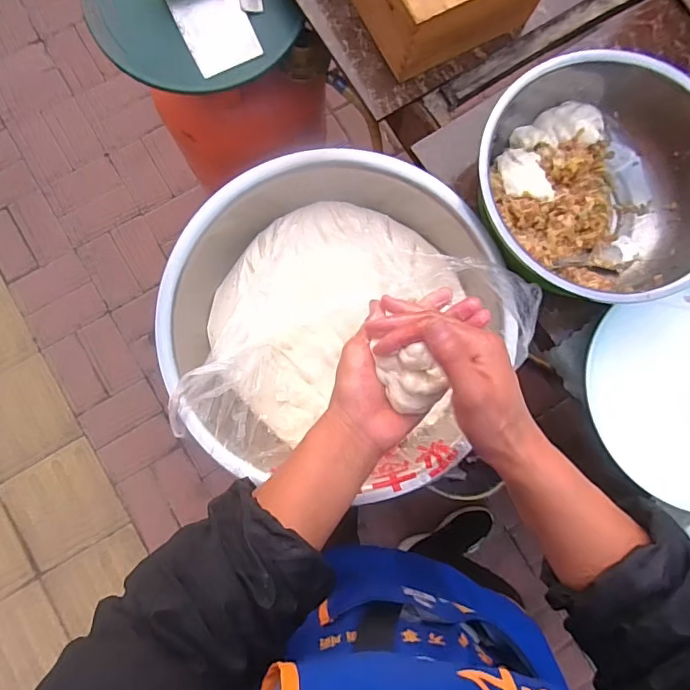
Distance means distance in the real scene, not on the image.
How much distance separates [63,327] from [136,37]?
873 millimetres

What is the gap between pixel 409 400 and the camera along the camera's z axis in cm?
36.5

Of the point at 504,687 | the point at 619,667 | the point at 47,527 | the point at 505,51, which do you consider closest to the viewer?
the point at 504,687

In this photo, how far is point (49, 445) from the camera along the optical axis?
1.215 m

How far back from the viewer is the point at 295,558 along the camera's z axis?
0.328 meters

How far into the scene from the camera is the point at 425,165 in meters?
0.589

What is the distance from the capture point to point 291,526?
330 mm

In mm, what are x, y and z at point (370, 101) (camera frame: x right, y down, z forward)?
(31, -304, 600)

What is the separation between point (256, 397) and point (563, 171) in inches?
16.56

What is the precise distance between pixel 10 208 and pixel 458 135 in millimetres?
1320

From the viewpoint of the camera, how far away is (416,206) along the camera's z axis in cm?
56.8

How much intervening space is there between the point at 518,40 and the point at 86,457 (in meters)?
1.275

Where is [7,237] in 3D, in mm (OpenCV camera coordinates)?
(-952, -303, 1319)

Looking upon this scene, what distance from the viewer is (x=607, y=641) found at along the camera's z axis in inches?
12.11

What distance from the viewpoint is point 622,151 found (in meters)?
0.595

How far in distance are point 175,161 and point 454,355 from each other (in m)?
1.284

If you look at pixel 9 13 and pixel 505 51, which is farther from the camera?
pixel 9 13

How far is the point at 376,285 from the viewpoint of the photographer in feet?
1.866

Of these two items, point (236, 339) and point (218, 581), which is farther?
point (236, 339)

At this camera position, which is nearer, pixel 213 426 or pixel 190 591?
pixel 190 591

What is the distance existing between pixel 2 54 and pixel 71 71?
0.233 meters

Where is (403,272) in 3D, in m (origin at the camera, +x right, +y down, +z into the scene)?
(0.067, -0.085, 0.562)

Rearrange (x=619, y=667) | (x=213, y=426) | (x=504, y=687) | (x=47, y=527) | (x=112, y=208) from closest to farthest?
(x=504, y=687)
(x=619, y=667)
(x=213, y=426)
(x=47, y=527)
(x=112, y=208)
